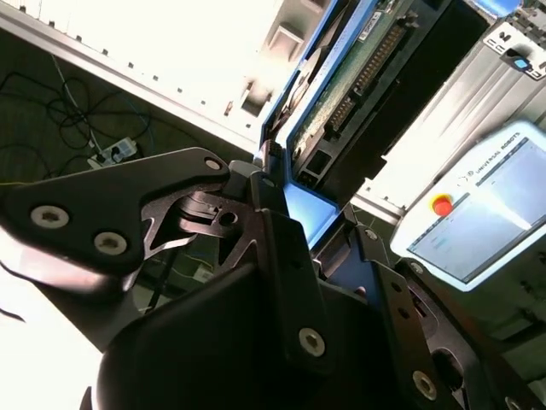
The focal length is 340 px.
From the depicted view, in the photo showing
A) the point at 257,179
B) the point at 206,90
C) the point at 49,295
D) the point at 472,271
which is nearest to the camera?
the point at 49,295

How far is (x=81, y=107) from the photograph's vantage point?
1.380m

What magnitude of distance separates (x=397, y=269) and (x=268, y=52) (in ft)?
1.417

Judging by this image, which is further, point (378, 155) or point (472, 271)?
point (472, 271)

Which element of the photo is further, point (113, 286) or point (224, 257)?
point (224, 257)

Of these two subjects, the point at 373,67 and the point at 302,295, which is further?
the point at 373,67

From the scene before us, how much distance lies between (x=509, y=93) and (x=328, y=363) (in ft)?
1.961

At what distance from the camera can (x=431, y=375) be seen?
7.6 cm

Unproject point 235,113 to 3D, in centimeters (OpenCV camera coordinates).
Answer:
(-5.7, -14.4, 53.9)

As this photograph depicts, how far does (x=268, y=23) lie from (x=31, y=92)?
1.323m

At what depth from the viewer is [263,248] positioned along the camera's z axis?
88 mm

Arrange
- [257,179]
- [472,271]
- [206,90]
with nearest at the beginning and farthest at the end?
[257,179], [206,90], [472,271]

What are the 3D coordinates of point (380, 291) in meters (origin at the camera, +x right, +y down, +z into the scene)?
(0.031, 0.025, 0.096)

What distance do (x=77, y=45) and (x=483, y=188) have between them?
0.673 meters

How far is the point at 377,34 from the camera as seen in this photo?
0.116 meters

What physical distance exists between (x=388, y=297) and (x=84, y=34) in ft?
1.858

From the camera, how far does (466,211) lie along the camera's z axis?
57.9cm

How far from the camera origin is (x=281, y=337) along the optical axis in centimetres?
6.5

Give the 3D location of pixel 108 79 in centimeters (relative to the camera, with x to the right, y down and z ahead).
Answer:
(-25.1, -19.0, 51.6)

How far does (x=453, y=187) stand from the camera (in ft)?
1.815

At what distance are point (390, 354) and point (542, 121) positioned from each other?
0.623 meters

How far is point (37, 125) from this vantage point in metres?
1.418

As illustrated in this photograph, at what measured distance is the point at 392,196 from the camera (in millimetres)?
606
